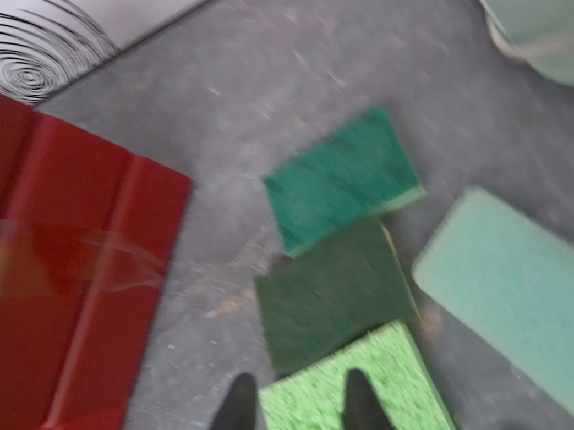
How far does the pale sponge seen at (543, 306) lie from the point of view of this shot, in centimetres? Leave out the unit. 21
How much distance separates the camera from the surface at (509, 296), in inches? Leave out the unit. 8
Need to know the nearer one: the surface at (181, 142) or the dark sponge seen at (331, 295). dark sponge seen at (331, 295)
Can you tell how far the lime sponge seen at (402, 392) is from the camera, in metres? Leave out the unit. 0.24
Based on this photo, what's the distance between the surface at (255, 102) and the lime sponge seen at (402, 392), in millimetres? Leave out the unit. 263
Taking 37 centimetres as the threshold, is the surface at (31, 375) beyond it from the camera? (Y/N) N
